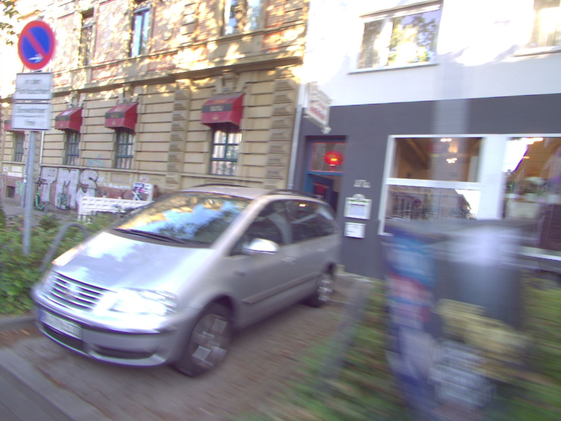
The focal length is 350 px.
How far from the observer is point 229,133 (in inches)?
403

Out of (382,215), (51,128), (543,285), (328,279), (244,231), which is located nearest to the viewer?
(543,285)

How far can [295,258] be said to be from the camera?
4.26m

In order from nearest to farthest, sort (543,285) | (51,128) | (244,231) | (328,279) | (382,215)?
1. (543,285)
2. (244,231)
3. (51,128)
4. (328,279)
5. (382,215)

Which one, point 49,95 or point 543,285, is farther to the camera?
point 49,95

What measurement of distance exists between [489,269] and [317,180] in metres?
7.98

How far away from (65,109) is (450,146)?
16.9 m

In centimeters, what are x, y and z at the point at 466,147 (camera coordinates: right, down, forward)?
(87, -29, 165)

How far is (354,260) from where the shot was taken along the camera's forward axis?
8094mm

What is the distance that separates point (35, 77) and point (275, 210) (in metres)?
3.41

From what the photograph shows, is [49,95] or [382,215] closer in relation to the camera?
[49,95]

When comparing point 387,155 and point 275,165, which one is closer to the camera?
point 387,155

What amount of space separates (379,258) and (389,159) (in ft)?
7.06

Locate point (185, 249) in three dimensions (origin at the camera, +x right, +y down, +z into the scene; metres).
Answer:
(-0.84, 0.33, 3.01)

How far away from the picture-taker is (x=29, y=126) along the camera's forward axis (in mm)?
4039

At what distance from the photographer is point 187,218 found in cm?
365

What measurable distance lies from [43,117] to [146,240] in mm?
2109

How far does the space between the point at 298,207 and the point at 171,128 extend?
26.7ft

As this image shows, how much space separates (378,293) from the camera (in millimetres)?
6543

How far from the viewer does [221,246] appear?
3.13 meters

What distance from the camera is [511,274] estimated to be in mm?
1537

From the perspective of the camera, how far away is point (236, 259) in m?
3.24

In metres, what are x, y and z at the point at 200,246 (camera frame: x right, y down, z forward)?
(-0.74, 0.32, 3.17)
